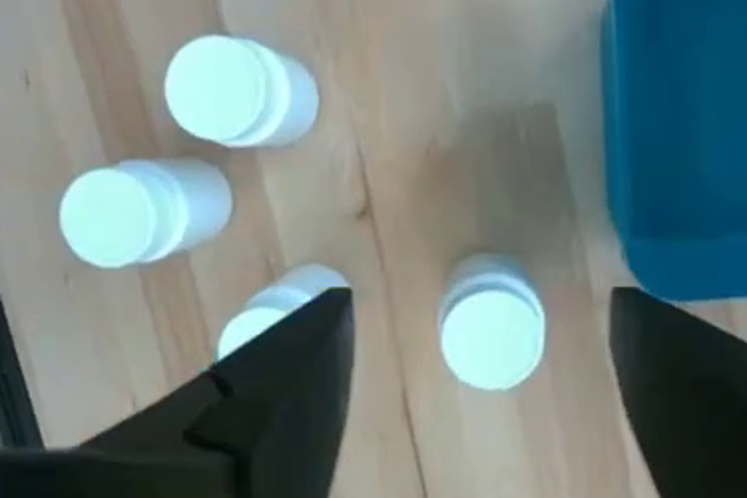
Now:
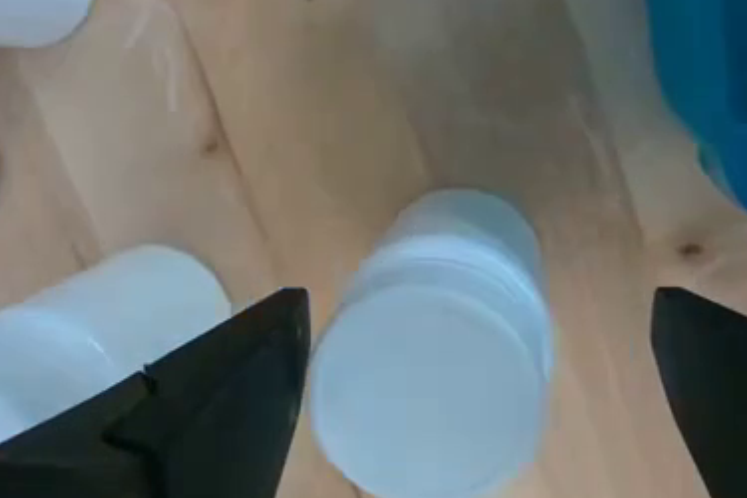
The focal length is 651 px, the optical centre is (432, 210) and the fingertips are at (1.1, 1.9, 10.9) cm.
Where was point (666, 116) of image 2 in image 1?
[609, 228]
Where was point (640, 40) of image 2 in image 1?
[601, 188]
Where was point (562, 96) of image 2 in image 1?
[558, 212]
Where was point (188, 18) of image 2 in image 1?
[361, 143]
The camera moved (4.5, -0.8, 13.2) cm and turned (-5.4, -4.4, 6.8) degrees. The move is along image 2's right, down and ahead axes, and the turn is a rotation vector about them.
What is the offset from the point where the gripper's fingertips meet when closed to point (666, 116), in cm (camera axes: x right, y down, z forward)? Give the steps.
Same point in image 1: (609, 228)
Lens distortion: small
With the camera's turn undone = (609, 228) rotated by (5.4, 4.4, -6.8) degrees = (662, 142)
Parallax in y = 142 - 116 = 26 px
Pixels from centre = 142 - 210 = -68 px
Depth = (focal length · move down - pixels from centre · move ahead) / parallax = (651 · (-0.8) - (-68) · 13.2) / 26 = (-520.8 - (-897.6)) / 26 = 376.8 / 26 = 14.5 cm
Right of the camera = (x - centre x) · depth / focal length = (666 - 432) · 14.5 / 651 = 5.2 cm
Down from the camera = (y - centre y) · depth / focal length = (116 - 210) · 14.5 / 651 = -2.1 cm
Offset = (right, down, depth) - fingertips = (5.2, -2.1, 14.5) - (1.1, 1.9, 10.9) = (4.1, -4.0, 3.6) cm
If I closed now, would that point be between the fingertips? no
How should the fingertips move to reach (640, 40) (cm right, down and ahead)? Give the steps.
Same point in image 1: (601, 188)
Lens distortion: small
With the camera's turn undone = (601, 188) rotated by (5.4, 4.4, -6.8) degrees = (650, 101)
Parallax in y = 101 - 40 = 61 px
Pixels from centre = 101 - 210 = -109 px
Depth = (focal length · move down - pixels from centre · move ahead) / parallax = (651 · (-0.8) - (-109) · 13.2) / 61 = (-520.8 - (-1438.8)) / 61 = 918 / 61 = 15.0 cm
Right of the camera = (x - centre x) · depth / focal length = (640 - 432) · 15.0 / 651 = 4.8 cm
Down from the camera = (y - centre y) · depth / focal length = (40 - 210) · 15.0 / 651 = -3.9 cm
Offset = (right, down, depth) - fingertips = (4.8, -3.9, 15.0) - (1.1, 1.9, 10.9) = (3.7, -5.8, 4.1) cm
If I closed now, would that point be between the fingertips? no
